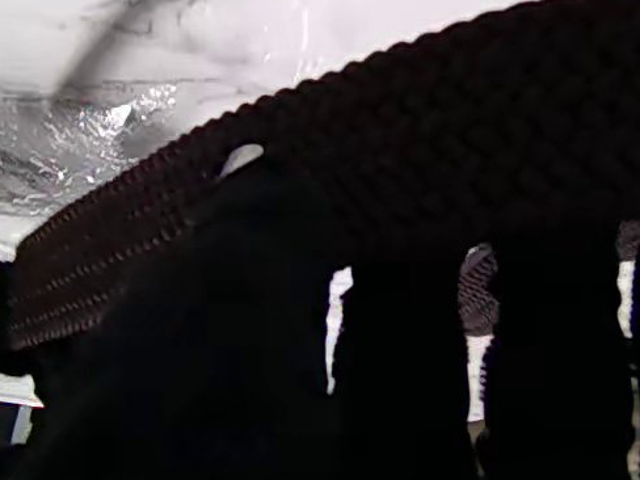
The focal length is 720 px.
> From where the camera stands, is the point at (266, 85) or the point at (475, 106) closer? Format: JSON
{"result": "point at (475, 106)"}
> From where the camera stands, is the point at (522, 36) or the point at (142, 30) closer? Format: JSON
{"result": "point at (522, 36)"}
> From where the camera stands, is the point at (556, 171) or the point at (8, 108) closer? Format: JSON
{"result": "point at (556, 171)"}
